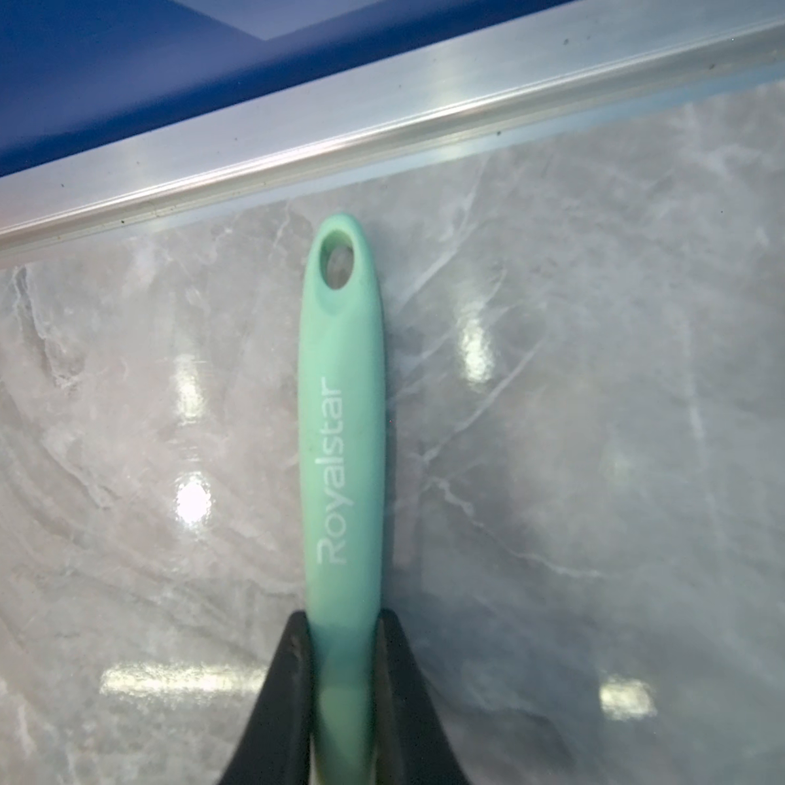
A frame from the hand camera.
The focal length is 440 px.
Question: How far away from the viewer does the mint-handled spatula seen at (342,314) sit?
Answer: 95 mm.

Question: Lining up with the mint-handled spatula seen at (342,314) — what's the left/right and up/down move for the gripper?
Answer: 1 mm to the left; 58 mm up.

